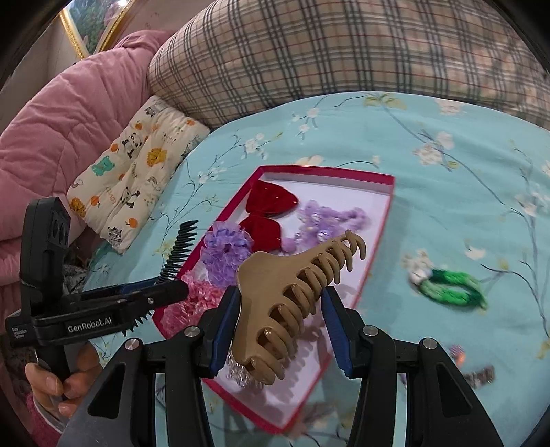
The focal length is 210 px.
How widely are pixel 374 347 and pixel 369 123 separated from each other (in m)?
0.34

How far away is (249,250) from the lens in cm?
23.6

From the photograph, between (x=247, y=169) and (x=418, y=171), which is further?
(x=247, y=169)

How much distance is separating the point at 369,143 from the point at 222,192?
10.37 inches

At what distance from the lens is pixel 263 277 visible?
0.12 meters

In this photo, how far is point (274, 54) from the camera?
319 mm

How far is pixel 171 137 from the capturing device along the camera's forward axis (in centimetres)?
49.0

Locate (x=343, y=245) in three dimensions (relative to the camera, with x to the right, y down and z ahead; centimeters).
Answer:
(4.2, 0.6, 13.5)

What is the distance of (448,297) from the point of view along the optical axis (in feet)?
0.47

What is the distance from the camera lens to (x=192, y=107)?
20.26 inches

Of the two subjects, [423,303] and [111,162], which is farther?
[111,162]

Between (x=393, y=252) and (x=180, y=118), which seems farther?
(x=180, y=118)

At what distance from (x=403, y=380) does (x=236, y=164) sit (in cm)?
42.0

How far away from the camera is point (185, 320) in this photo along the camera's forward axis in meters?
0.20

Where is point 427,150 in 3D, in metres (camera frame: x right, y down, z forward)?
(0.217, -0.126, 0.237)

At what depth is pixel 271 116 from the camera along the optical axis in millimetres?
416

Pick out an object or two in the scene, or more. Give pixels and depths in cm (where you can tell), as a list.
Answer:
- red bow (272,201): 29.2 cm
- green scrunchie (450,285): 15.6 cm
- plaid cushion (309,55): 30.4 cm
- red tray (360,255)

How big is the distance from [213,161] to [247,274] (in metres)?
0.38
